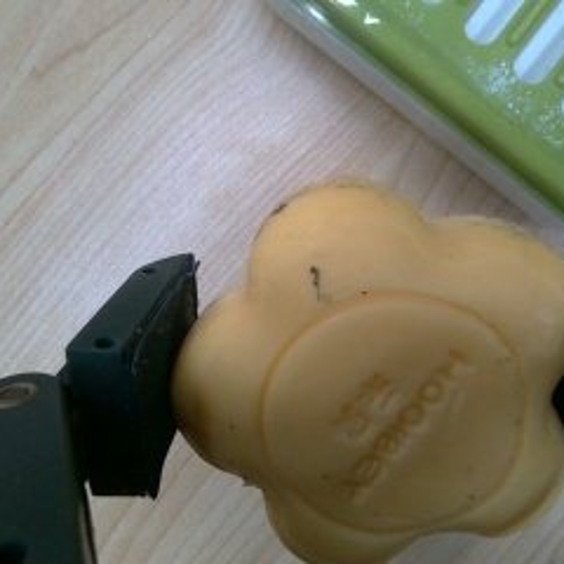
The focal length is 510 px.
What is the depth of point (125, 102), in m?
0.149
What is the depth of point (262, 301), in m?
0.063
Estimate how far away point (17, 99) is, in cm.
15.0
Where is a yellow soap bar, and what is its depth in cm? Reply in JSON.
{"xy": [372, 370], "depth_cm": 6.0}
